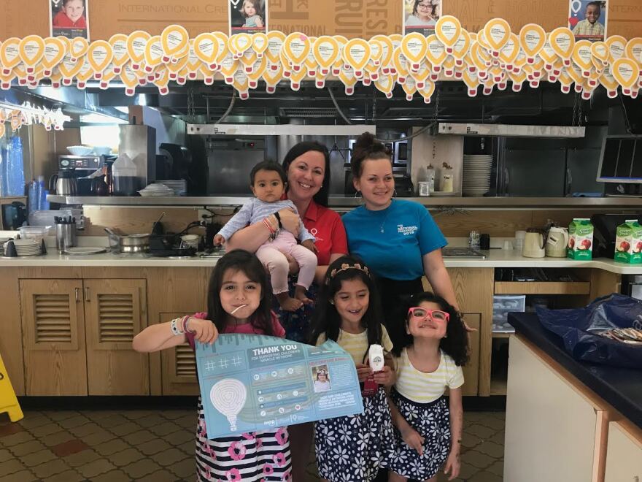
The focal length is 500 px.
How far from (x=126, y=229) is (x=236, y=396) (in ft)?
8.87

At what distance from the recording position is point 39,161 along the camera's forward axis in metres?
5.39

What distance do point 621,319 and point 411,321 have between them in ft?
2.11

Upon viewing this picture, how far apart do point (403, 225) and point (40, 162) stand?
15.9 feet

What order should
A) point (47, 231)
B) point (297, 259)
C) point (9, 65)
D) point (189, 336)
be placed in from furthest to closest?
1. point (47, 231)
2. point (9, 65)
3. point (297, 259)
4. point (189, 336)

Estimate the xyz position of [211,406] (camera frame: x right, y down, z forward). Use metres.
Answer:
(-0.32, 0.48, 1.45)

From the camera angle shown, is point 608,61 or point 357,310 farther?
point 608,61

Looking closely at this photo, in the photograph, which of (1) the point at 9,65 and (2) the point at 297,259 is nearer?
(2) the point at 297,259

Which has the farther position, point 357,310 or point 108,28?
point 108,28

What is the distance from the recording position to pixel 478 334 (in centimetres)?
318

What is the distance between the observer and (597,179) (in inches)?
158

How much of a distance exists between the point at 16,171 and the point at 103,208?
1.70 metres

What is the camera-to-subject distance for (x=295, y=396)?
148cm

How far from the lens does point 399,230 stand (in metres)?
1.98

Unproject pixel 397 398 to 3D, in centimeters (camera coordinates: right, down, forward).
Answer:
(29, 59, 190)

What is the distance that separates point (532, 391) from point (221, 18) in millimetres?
2625

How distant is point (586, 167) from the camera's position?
6484 mm

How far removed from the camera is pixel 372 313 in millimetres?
1791

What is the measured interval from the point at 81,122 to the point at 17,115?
3.81 feet

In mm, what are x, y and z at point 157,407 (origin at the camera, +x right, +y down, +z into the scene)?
(-1059, 1078, 3262)

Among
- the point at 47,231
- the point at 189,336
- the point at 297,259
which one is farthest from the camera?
the point at 47,231

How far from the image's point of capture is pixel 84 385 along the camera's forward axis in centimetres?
320

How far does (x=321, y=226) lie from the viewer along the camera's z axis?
203 cm
